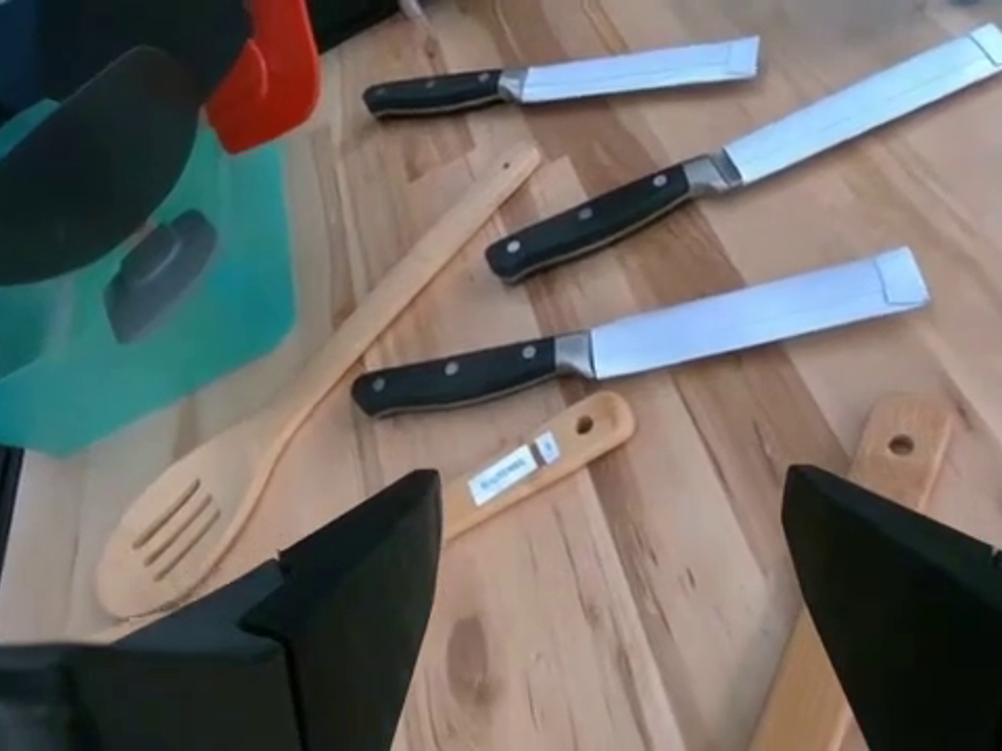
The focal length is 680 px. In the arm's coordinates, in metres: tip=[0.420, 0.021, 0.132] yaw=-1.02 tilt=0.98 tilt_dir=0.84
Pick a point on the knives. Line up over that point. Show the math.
Knives: at (641, 343)
Where the gripper would land: (759, 642)
Offset right in the image ~ -0.027 m
Offset up in the image ~ 0.114 m
Image right, in the arm's axes = (cos(yaw), sin(yaw)) = (cos(-1.02), sin(-1.02)) = (0.523, -0.852)
Image up, in the arm's axes = (-sin(yaw), cos(yaw)) = (0.852, 0.523)
Move = offset right * image right + offset up * image up = -0.027 * (0.523, -0.852) + 0.114 * (0.852, 0.523) = (0.083, 0.083) m
New position = tip + move = (0.420, 0.021) + (0.083, 0.083) = (0.503, 0.104) m
Distance to move = sqrt(0.083**2 + 0.083**2) = 0.117 m
Lined up before moving (within 0.02 m)? 0.117 >= 0.02, so no
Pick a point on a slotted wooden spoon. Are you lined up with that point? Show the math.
Slotted wooden spoon: at (232, 466)
Where the gripper would land: (759, 642)
Offset right in the image ~ -0.233 m
Offset up in the image ~ 0.093 m
Image right, in the arm's axes = (cos(yaw), sin(yaw)) = (cos(-1.02), sin(-1.02)) = (0.523, -0.852)
Image up, in the arm's axes = (-sin(yaw), cos(yaw)) = (0.852, 0.523)
Move = offset right * image right + offset up * image up = -0.233 * (0.523, -0.852) + 0.093 * (0.852, 0.523) = (-0.043, 0.247) m
New position = tip + move = (0.420, 0.021) + (-0.043, 0.247) = (0.377, 0.268) m
Distance to move = sqrt((-0.043)**2 + 0.247**2) = 0.251 m
Lined up (within 0.02 m)? 0.251 >= 0.02, so no
